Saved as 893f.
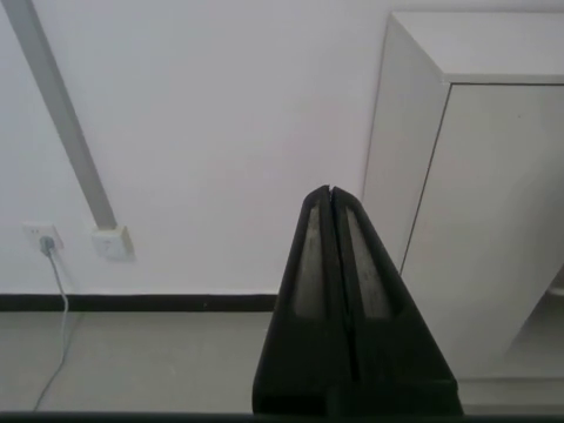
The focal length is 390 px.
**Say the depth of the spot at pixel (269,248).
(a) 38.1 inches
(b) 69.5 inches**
(a) 38.1 inches

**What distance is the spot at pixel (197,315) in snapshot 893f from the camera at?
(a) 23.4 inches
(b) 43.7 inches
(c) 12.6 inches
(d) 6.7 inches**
(b) 43.7 inches

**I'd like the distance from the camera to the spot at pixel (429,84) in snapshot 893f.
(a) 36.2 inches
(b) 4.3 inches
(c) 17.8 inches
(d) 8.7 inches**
(c) 17.8 inches

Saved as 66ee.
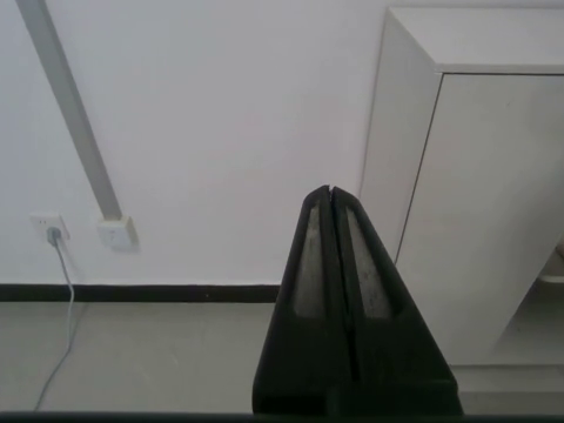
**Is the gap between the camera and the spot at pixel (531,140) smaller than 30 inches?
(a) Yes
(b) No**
(a) Yes

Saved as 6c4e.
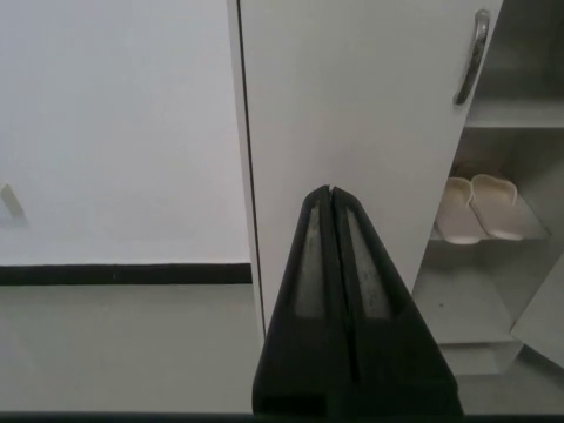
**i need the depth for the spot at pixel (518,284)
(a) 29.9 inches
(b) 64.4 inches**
(a) 29.9 inches

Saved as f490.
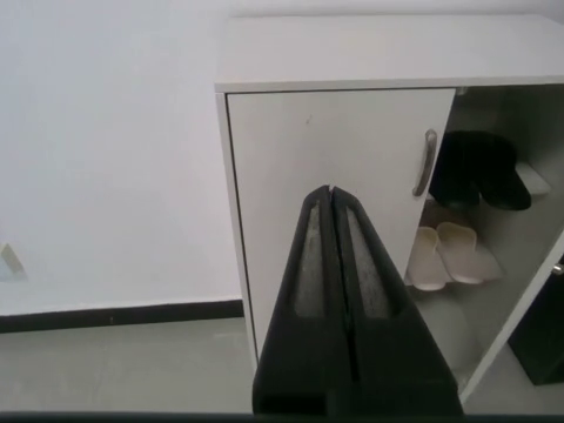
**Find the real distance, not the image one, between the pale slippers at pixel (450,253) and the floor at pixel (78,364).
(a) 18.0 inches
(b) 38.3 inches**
(b) 38.3 inches

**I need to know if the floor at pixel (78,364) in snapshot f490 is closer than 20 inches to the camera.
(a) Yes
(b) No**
(b) No

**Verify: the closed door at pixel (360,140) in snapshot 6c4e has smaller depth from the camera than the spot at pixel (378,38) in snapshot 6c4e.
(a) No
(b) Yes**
(a) No

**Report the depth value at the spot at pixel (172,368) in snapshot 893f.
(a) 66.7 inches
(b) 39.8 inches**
(b) 39.8 inches

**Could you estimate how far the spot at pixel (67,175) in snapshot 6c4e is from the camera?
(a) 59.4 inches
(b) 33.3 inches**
(b) 33.3 inches

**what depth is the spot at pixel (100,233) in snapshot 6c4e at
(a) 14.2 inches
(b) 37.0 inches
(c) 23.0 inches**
(b) 37.0 inches

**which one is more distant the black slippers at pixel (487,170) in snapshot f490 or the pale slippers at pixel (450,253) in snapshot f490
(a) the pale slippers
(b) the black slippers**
(a) the pale slippers

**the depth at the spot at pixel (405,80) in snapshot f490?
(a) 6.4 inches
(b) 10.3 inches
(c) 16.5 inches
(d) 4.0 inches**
(c) 16.5 inches

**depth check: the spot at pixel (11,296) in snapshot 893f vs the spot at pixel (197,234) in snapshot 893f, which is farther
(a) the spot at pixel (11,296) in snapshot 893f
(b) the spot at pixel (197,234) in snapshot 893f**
(a) the spot at pixel (11,296) in snapshot 893f

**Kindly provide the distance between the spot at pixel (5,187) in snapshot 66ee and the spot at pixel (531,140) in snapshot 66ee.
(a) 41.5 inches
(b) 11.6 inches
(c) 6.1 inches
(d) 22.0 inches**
(a) 41.5 inches

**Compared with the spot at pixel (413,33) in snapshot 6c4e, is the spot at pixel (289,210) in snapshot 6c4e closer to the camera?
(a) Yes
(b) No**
(b) No

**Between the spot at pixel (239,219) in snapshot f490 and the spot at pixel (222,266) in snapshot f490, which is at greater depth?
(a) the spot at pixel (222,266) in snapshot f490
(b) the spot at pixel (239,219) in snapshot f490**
(a) the spot at pixel (222,266) in snapshot f490

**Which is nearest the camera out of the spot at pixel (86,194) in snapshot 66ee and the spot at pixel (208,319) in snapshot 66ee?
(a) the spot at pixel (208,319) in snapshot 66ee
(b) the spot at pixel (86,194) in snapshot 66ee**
(b) the spot at pixel (86,194) in snapshot 66ee

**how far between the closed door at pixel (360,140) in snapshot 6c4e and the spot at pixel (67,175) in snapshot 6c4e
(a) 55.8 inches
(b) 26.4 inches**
(b) 26.4 inches

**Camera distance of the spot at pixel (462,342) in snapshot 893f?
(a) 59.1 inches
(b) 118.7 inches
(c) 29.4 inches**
(c) 29.4 inches

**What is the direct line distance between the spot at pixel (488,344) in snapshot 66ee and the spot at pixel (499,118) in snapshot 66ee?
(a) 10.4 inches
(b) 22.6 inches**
(b) 22.6 inches

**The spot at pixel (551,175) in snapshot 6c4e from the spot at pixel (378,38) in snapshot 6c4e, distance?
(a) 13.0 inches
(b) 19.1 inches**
(b) 19.1 inches

